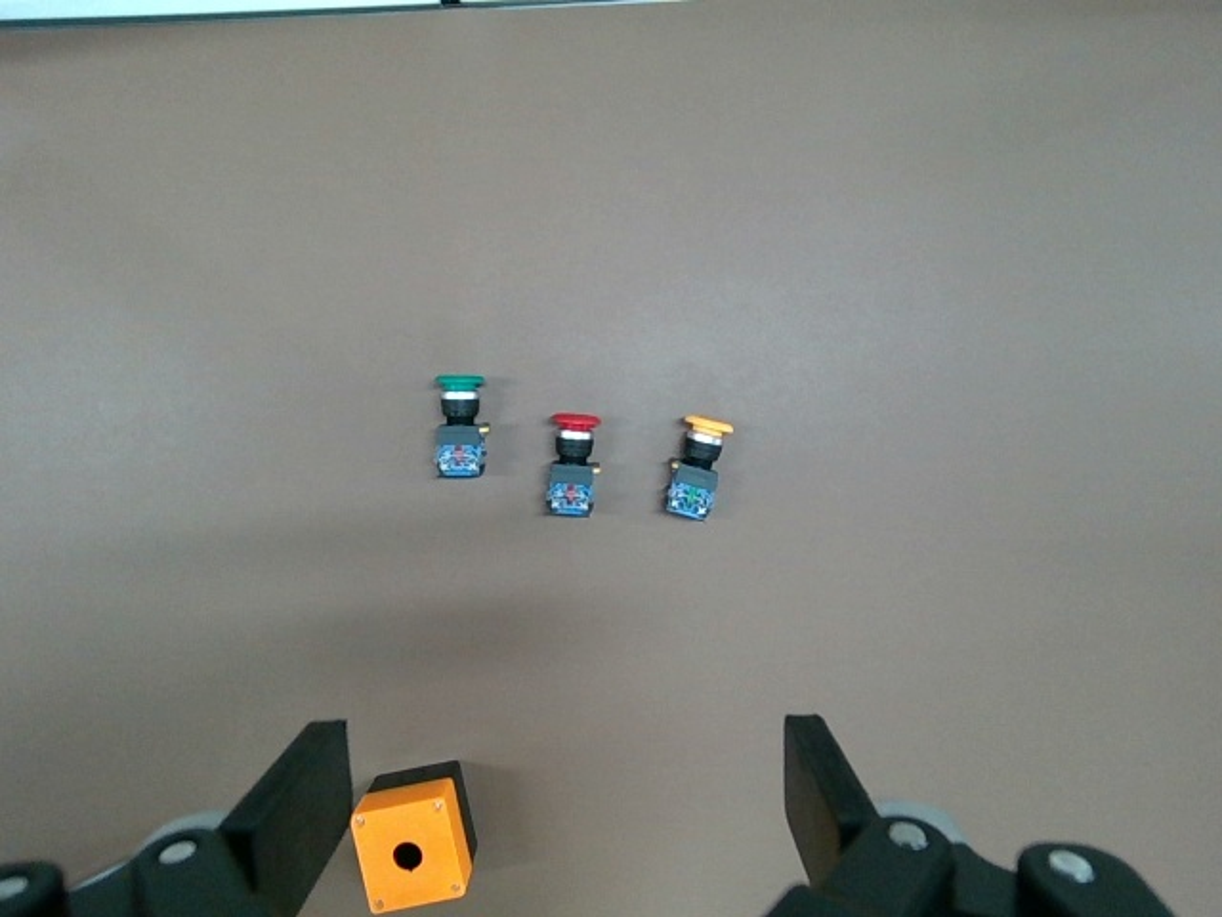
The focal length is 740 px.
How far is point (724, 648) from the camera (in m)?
0.60
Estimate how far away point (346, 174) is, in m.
0.57
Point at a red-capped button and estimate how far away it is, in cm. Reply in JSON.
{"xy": [569, 421], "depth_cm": 56.5}
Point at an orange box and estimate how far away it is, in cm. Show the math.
Position in the image: (413, 831)
Edges: (358, 848), (472, 826)
Apparent span = sqrt((472 - 358)^2 + (848 - 826)^2) = 116 px
True span: about 8.5 cm
Depth = focal length * true span / apparent span = 740 * 8.5 / 116 = 54.2 cm
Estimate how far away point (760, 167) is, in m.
0.58
